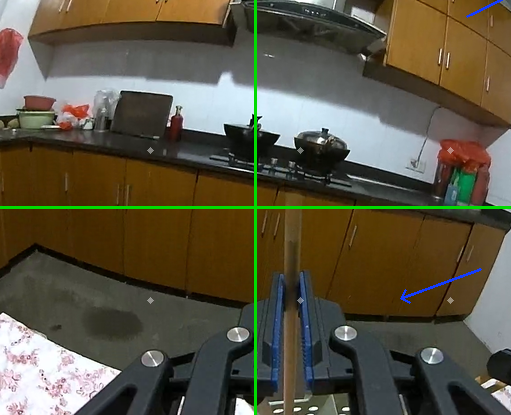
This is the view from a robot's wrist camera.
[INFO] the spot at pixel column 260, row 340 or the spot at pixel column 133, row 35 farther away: the spot at pixel column 133, row 35
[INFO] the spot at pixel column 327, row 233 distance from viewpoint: 133 centimeters
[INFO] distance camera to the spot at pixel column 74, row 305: 117 centimeters
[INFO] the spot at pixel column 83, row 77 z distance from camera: 170 centimeters
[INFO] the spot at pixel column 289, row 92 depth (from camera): 170 centimeters
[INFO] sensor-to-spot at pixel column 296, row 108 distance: 172 centimeters
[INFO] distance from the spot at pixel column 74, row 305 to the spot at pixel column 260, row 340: 153 centimeters
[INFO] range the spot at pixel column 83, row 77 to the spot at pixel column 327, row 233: 210 centimeters
